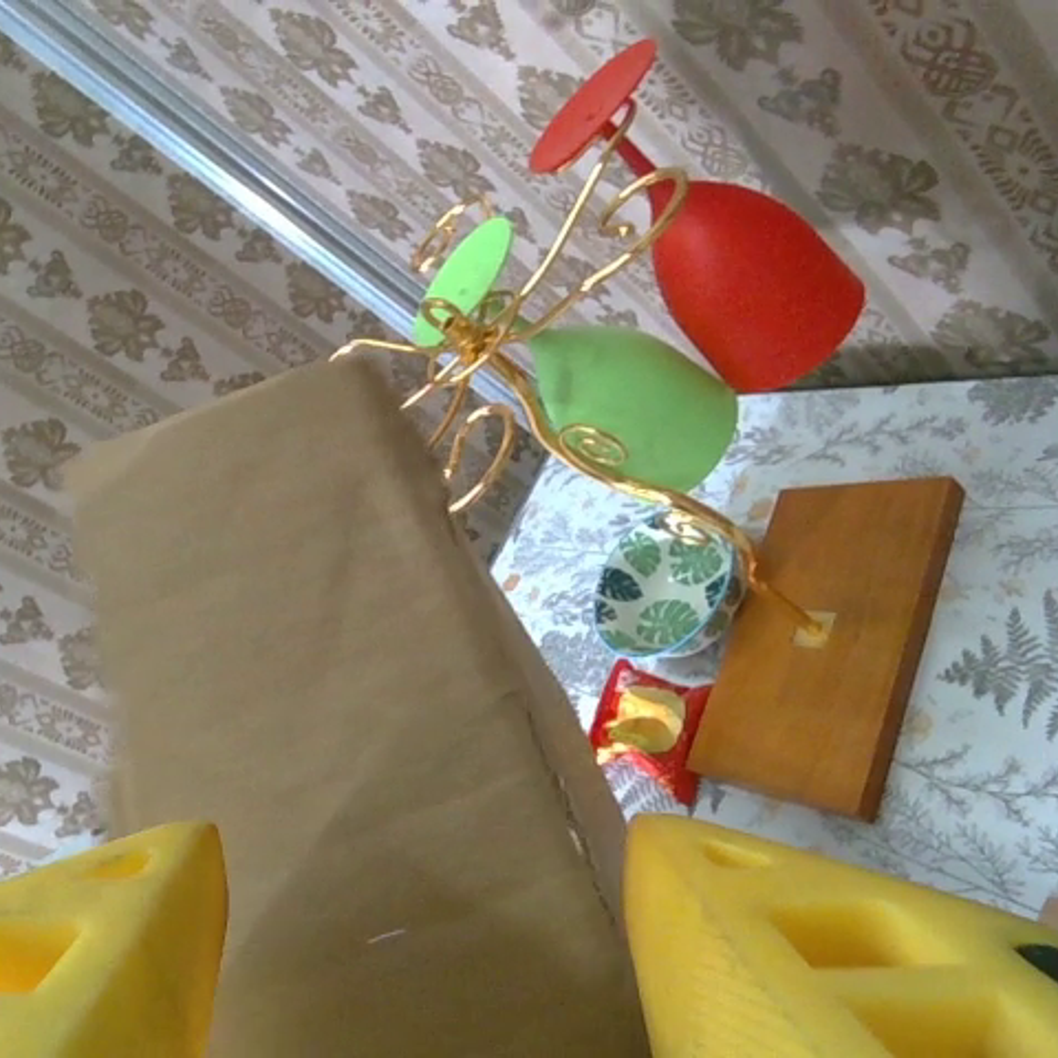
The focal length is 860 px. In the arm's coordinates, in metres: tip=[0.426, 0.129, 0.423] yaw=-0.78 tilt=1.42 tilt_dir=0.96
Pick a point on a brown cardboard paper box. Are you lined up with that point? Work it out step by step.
Brown cardboard paper box: at (336, 695)
Where the gripper would land if lowered straight down: (525, 904)
Offset right in the image: about -0.009 m
Offset up in the image: about 0.025 m
Image right, in the arm's axes = (cos(yaw), sin(yaw)) = (cos(-0.78), sin(-0.78)) = (0.711, -0.703)
Image up, in the arm's axes = (-sin(yaw), cos(yaw)) = (0.703, 0.711)
Move = offset right * image right + offset up * image up = -0.009 * (0.711, -0.703) + 0.025 * (0.703, 0.711) = (0.011, 0.024) m
Goal = tip + move = (0.426, 0.129) + (0.011, 0.024) = (0.437, 0.153) m
Distance to move = sqrt(0.011^2 + 0.024^2) = 0.026 m
Lined up (within 0.02 m)? 0.026 >= 0.02, so no
